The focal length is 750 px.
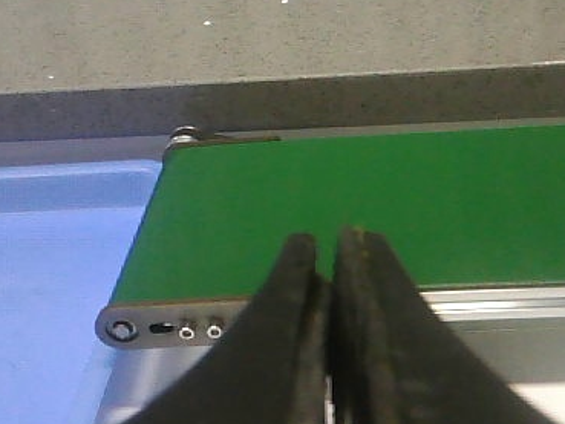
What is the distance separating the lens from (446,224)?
41.5 cm

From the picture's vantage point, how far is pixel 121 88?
21.44 inches

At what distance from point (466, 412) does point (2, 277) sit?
509mm

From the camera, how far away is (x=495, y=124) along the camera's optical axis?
0.532 m

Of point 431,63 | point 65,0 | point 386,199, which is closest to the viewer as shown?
point 386,199

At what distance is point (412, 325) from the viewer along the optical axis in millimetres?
86

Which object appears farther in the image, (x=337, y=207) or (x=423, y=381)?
(x=337, y=207)

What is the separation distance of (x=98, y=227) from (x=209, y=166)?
12.3 centimetres

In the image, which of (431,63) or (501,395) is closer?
(501,395)

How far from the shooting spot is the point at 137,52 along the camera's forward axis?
593 millimetres

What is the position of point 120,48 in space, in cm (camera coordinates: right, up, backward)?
(-13.0, 13.1, -60.1)

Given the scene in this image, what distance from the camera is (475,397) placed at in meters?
0.072

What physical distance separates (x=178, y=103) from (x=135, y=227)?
3.79 inches

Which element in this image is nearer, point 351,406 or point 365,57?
point 351,406

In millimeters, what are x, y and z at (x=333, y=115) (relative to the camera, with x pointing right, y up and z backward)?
(37, 70, -544)

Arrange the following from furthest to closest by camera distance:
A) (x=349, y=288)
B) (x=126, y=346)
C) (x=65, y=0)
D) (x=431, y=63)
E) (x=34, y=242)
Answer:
(x=65, y=0)
(x=34, y=242)
(x=431, y=63)
(x=126, y=346)
(x=349, y=288)

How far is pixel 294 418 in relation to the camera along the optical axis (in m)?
0.069

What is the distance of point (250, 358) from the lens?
0.080m

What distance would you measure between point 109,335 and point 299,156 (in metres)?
0.163

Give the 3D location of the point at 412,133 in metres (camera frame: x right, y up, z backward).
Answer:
(0.086, 0.051, -0.493)

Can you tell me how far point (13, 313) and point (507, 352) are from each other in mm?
306

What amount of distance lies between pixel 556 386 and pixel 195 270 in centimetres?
20.2

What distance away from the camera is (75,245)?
1.818 ft
